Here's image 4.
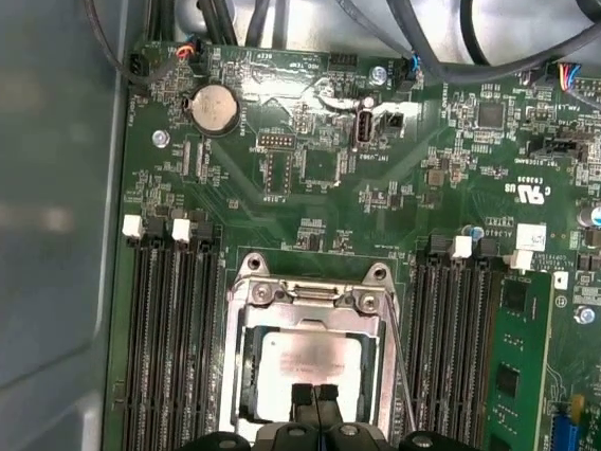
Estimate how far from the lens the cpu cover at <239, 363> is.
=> 182 mm
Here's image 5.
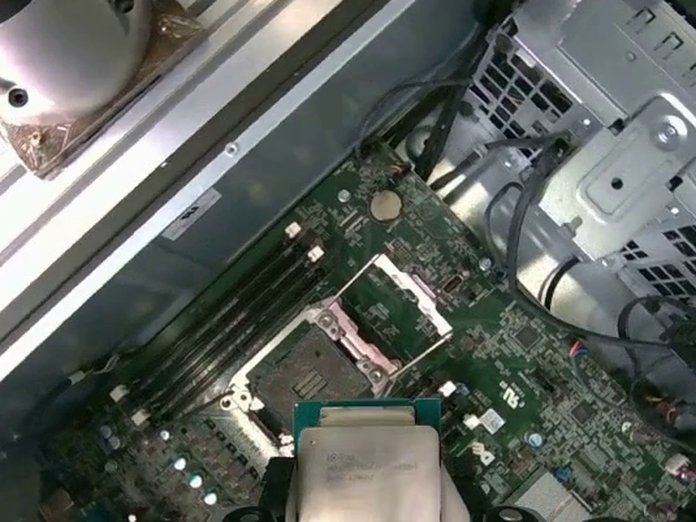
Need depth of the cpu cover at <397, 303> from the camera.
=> 331 mm
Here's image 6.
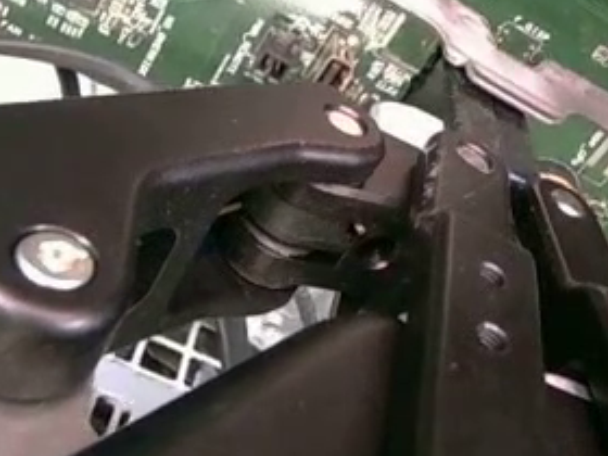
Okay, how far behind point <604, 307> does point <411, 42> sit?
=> 101 mm
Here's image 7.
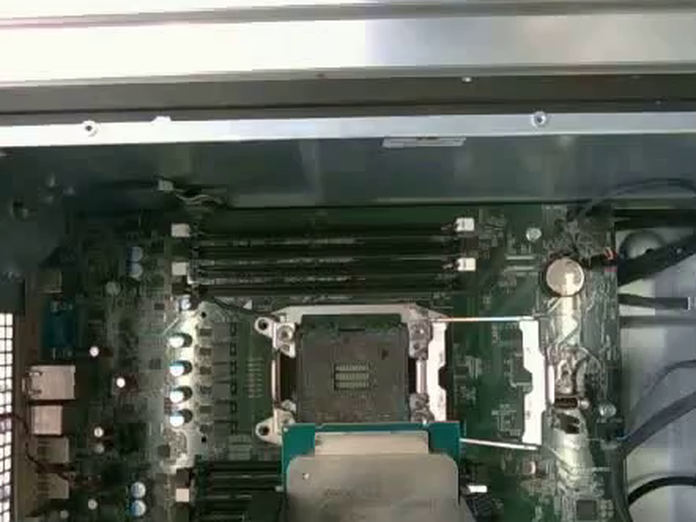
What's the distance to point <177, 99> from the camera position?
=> 192 mm
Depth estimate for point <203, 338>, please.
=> 332 mm
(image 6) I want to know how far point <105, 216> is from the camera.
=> 80 mm
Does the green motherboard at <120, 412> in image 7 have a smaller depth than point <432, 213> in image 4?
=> no
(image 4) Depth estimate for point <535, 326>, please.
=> 157 mm
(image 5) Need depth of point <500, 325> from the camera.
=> 329 mm
